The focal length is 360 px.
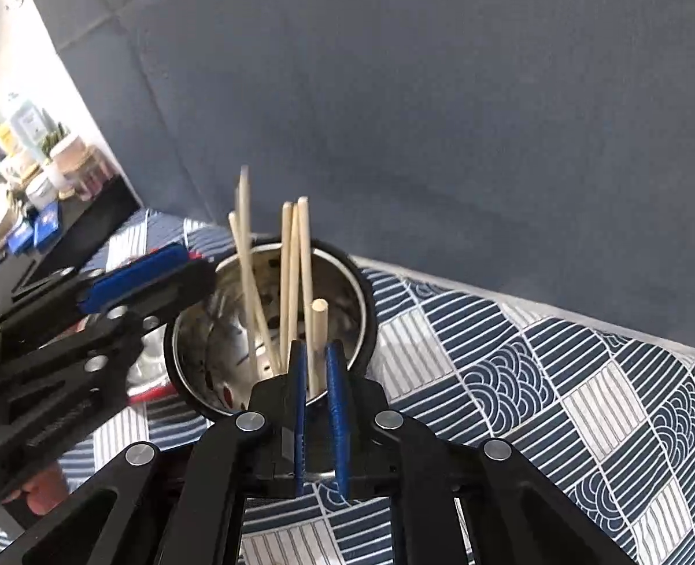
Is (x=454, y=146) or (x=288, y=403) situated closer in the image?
(x=288, y=403)

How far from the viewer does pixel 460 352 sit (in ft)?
1.019

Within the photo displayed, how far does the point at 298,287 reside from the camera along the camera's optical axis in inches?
7.49

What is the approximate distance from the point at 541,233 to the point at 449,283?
0.387ft

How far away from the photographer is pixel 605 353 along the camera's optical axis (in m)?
0.277

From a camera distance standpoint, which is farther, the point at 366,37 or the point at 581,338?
the point at 581,338

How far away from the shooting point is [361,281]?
0.172m

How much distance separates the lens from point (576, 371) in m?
0.275

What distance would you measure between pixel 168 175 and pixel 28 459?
0.427m

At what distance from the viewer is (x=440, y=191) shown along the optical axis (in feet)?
0.868

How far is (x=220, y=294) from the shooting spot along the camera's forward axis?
0.195 m

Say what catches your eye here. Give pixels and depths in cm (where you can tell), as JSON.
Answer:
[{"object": "cluttered shelf", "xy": [30, 169], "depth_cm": 46.6}, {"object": "dark steel utensil cup", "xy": [362, 310], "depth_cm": 16.5}, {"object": "chopstick", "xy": [319, 336]}, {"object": "tablecloth", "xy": [568, 400], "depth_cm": 26.3}]

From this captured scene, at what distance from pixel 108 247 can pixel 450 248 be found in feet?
1.620

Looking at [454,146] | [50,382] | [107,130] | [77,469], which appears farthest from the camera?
[107,130]

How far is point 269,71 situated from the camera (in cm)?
23.2

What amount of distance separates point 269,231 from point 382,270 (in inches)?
5.73

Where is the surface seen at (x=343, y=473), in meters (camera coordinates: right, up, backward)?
(0.000, -0.042, -0.070)

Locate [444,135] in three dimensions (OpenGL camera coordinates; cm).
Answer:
(6.8, 9.9, -22.3)
